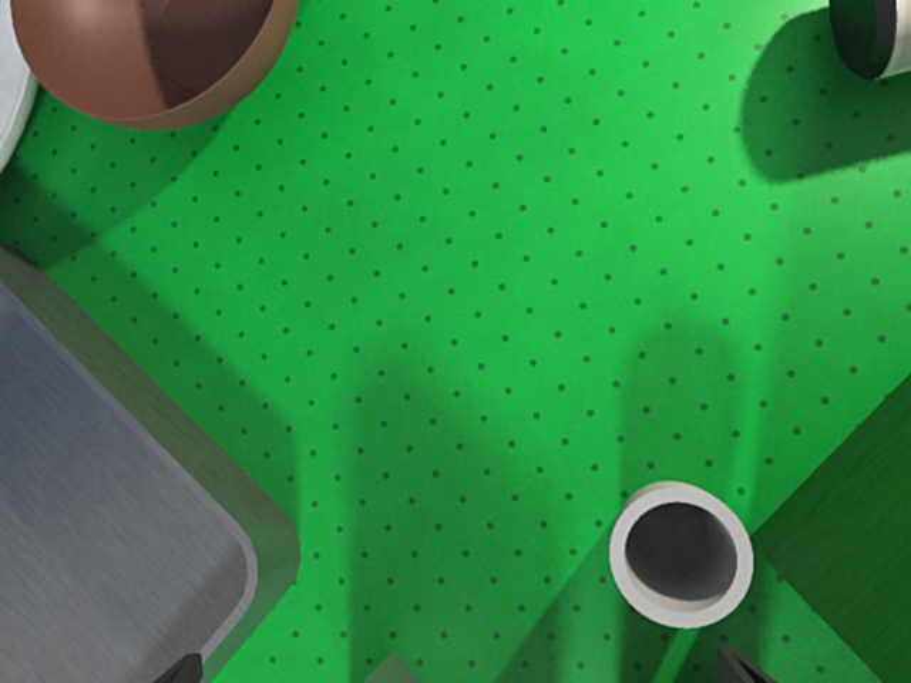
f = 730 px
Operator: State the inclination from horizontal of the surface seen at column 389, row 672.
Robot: 90 degrees
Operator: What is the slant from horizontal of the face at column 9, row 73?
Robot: 0 degrees
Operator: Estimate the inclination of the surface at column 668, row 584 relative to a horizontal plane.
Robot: 86 degrees
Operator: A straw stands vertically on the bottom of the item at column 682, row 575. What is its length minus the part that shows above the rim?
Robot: 0.05m
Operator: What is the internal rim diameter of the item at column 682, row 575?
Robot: 0.04m
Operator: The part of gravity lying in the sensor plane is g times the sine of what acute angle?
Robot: 13 degrees
